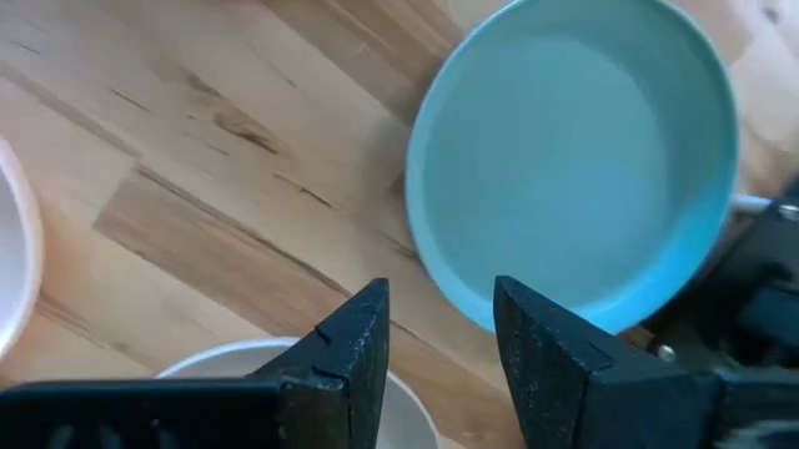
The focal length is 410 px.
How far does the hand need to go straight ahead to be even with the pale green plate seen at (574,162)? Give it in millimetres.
132 mm.

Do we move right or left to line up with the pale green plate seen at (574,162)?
Right.

